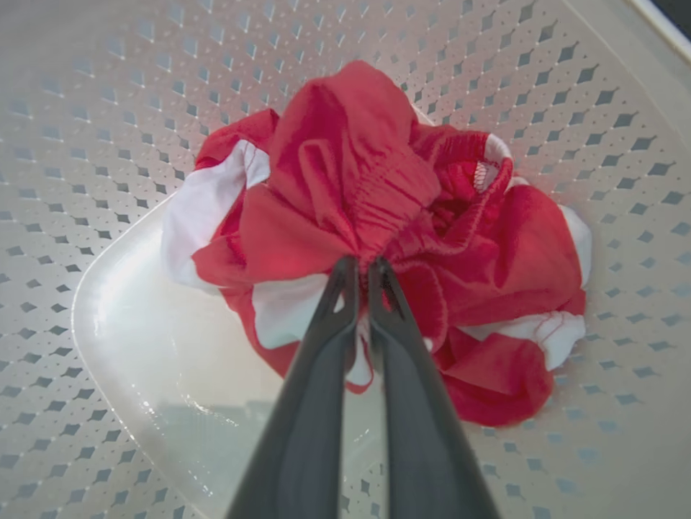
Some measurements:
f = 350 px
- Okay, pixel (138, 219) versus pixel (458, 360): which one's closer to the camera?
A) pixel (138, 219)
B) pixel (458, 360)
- B) pixel (458, 360)
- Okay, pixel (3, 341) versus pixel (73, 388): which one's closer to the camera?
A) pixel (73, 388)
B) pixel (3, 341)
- B) pixel (3, 341)
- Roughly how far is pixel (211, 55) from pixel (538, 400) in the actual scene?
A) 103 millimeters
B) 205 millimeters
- B) 205 millimeters
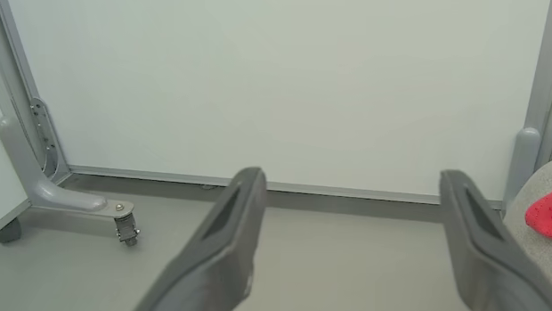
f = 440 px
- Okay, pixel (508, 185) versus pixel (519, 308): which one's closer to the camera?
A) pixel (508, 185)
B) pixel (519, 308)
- B) pixel (519, 308)
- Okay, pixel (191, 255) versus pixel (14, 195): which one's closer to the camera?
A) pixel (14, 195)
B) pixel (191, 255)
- B) pixel (191, 255)
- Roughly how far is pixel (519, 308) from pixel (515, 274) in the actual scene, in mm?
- 7 millimeters
